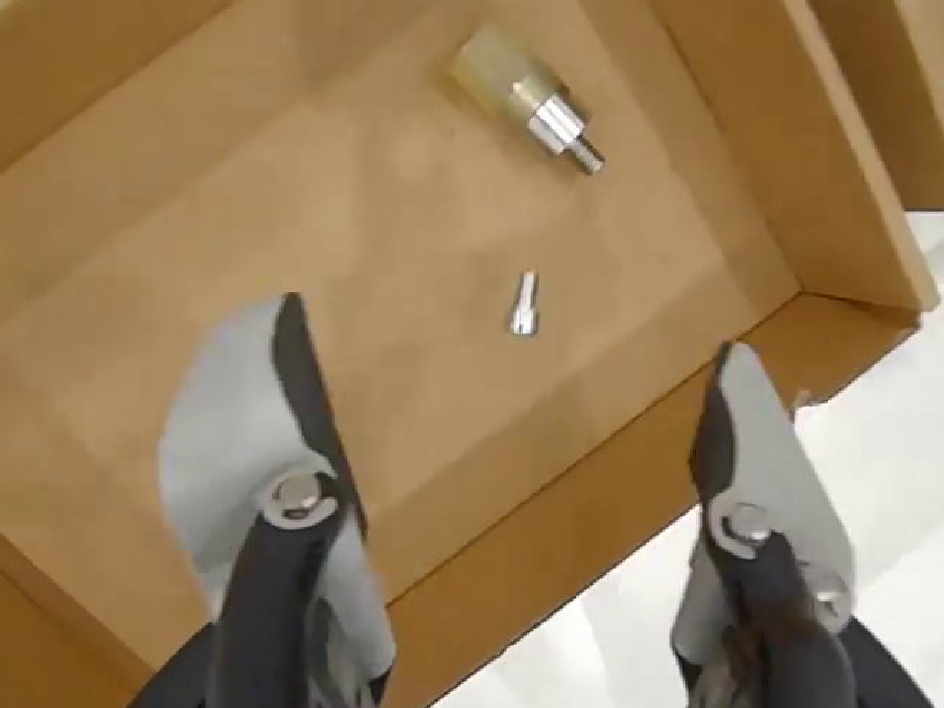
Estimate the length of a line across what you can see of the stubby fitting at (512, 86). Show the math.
Actual size ~ 6.1 cm
Edges: (463, 44), (603, 163)
Size in the image = sqrt((603 - 463)**2 + (163 - 44)**2) = 184 px
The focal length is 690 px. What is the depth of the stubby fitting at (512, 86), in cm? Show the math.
Distance from the camera = focal length * actual size / size in the image = 690 * 6.1 / 184 = 22.9 cm
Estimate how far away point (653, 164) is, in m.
0.26
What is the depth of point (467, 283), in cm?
24.9
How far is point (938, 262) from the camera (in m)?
0.30
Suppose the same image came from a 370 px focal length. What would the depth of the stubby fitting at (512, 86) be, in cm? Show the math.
Distance from the camera = focal length * actual size / size in the image = 370 * 6.1 / 184 = 12.3 cm
